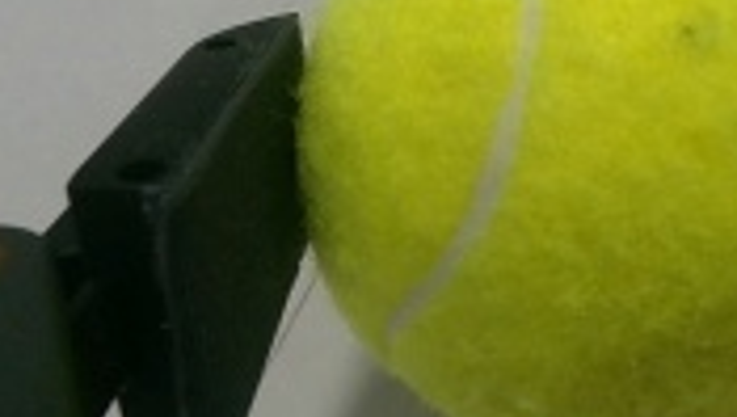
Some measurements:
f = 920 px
In camera coordinates, the spot at pixel (642,351) has a depth of 65 millimetres.
The distance from the camera to the spot at pixel (343,31) is 76 millimetres.
The estimated depth of the spot at pixel (659,318) from the camera is 63 millimetres.
distance from the spot at pixel (629,166) to the spot at pixel (692,355) is roughly 16 millimetres
Judging by eye, the spot at pixel (692,355) is 65 millimetres from the camera.
